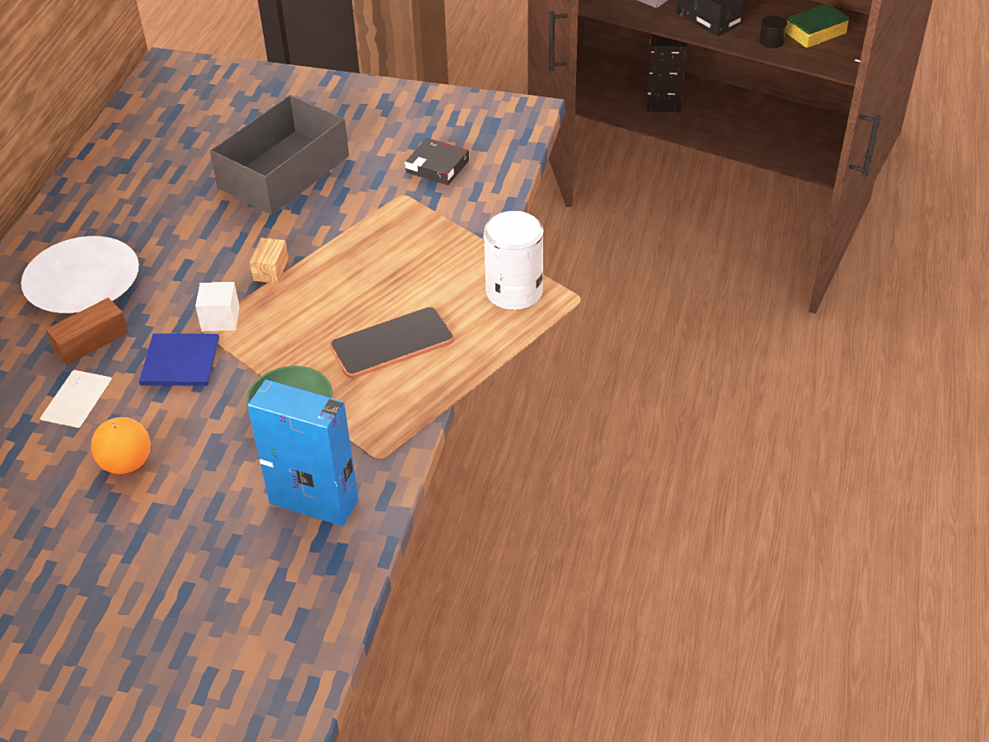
camera to the tile located at (x=180, y=359) distance pls
[A] 1.01 meters [B] 4.51 meters [C] 1.66 meters [D] 2.74 meters
[C] 1.66 meters
Next, the distance between the card located at (x=76, y=398) and the tile located at (x=180, y=359).
[A] 0.03 meters [B] 0.13 meters [C] 0.06 meters [D] 0.29 meters
[B] 0.13 meters
I'd like to know the distance between the phone located at (x=391, y=342) and the plate located at (x=79, y=274).
[A] 0.13 meters [B] 0.45 meters [C] 0.24 meters [D] 0.07 meters
[B] 0.45 meters
For the log: distance between the surface at (x=91, y=446) and the surface at (x=911, y=30)?
[A] 5.69 meters [B] 9.86 meters [C] 1.89 meters [D] 3.28 meters
[C] 1.89 meters
